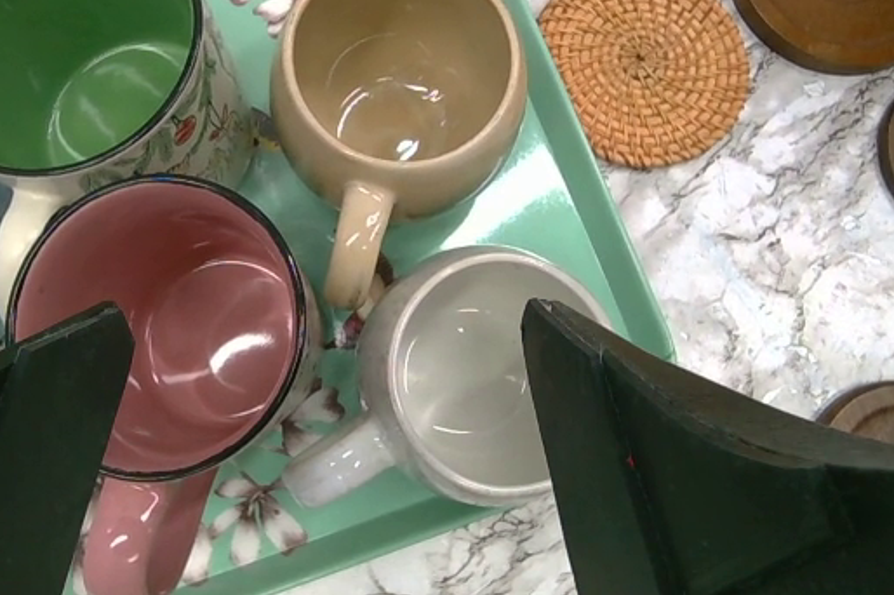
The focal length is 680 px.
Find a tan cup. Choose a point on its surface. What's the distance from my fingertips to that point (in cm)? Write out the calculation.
Where the fingertips would meet: at (324, 316), depth ≈ 14.9 cm
Tan cup: at (399, 65), depth ≈ 30.9 cm
Ahead = object depth - fingertip depth = 30.9 - 14.9 = 16.0 cm
Right of the fingertips ≈ 2.6 cm
Down from the fingertips ≈ -9.4 cm
Distance = √(ahead² + right² + down²) = √(16.0² + 2.6² + (-9.4)²) = 18.7 cm
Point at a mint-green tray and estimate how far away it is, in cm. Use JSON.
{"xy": [547, 206], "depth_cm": 32.0}
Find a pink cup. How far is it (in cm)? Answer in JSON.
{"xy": [206, 282], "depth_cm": 30.2}
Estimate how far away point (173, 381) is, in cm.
29.5
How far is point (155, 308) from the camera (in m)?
0.298
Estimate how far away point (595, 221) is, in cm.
31.2
